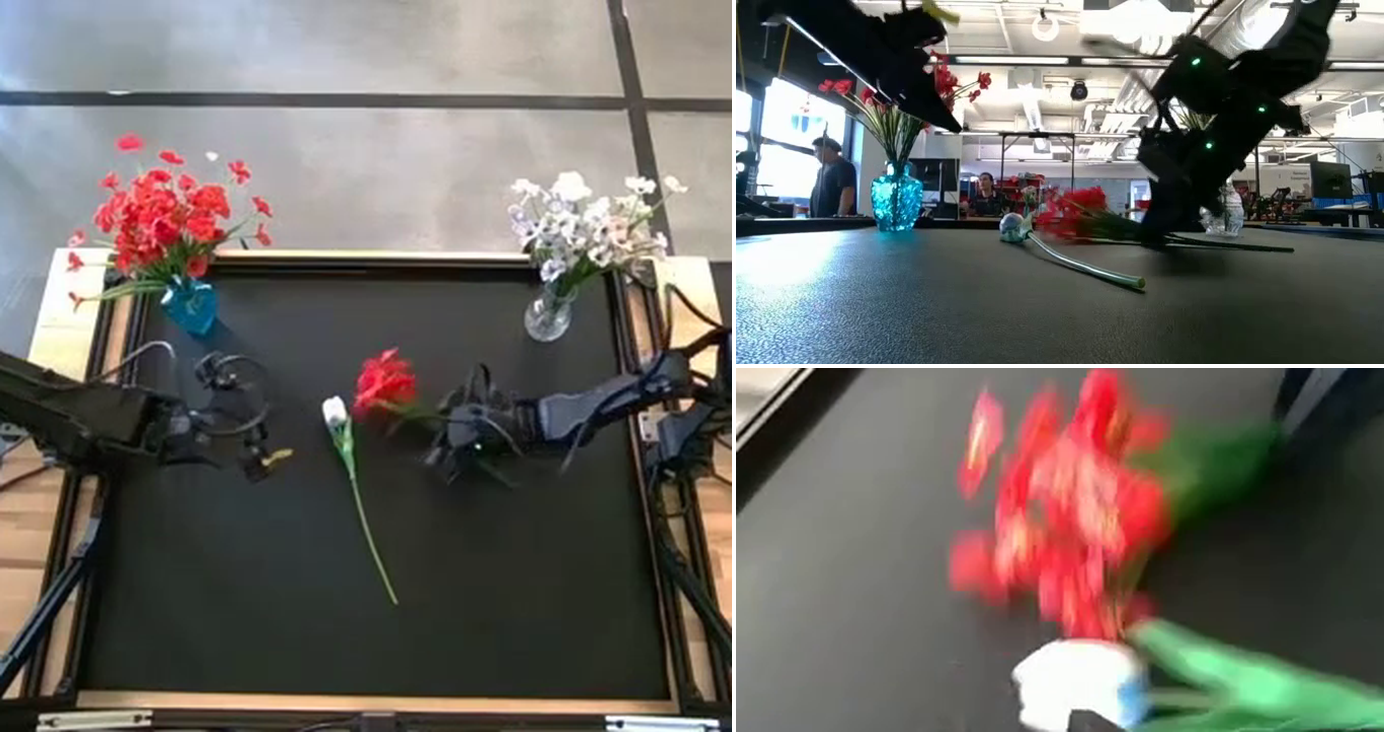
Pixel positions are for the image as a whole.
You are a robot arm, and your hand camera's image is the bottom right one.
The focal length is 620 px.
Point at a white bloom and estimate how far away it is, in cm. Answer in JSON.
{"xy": [1079, 683], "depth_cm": 23.7}
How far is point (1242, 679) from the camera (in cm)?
23.3
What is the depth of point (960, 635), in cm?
29.2
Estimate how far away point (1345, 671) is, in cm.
23.5
